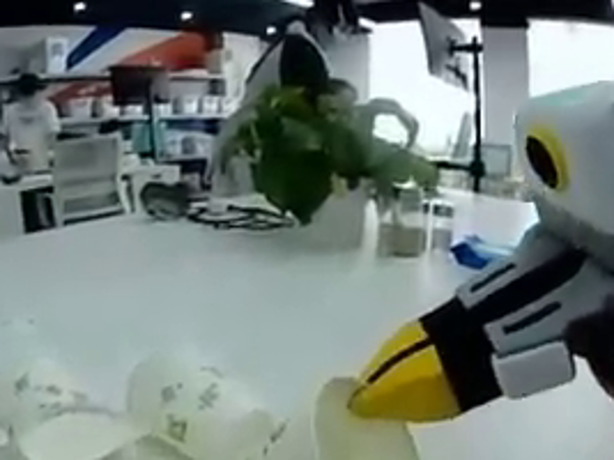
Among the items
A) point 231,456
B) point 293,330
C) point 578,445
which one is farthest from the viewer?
point 293,330

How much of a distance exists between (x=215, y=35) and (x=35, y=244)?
5976 mm

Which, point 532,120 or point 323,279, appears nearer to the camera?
point 532,120

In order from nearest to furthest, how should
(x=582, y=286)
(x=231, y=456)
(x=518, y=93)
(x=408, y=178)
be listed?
(x=582, y=286), (x=231, y=456), (x=408, y=178), (x=518, y=93)

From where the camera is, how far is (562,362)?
16.2 cm

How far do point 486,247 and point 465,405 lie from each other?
0.716m

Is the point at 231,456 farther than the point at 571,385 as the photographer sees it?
No

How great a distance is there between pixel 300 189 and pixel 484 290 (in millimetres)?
674

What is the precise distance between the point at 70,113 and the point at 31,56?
36.53 inches

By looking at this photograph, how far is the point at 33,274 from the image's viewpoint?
28.17 inches

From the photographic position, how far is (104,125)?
5.189m

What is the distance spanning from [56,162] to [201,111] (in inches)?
130.75

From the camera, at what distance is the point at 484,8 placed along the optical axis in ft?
17.896

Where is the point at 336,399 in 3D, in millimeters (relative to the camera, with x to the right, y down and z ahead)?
(14, 71, 200)

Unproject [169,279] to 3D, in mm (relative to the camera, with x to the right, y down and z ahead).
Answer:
(-204, 71, 700)

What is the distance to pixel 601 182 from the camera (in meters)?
0.159

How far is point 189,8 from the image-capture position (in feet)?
19.383

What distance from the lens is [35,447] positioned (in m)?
0.171

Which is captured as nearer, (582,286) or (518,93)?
(582,286)

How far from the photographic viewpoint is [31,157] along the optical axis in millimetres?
3565

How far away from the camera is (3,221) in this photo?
2.510 m

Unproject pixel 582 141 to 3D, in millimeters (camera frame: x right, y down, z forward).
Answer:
(105, -38, 161)

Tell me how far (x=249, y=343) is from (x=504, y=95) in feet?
19.237
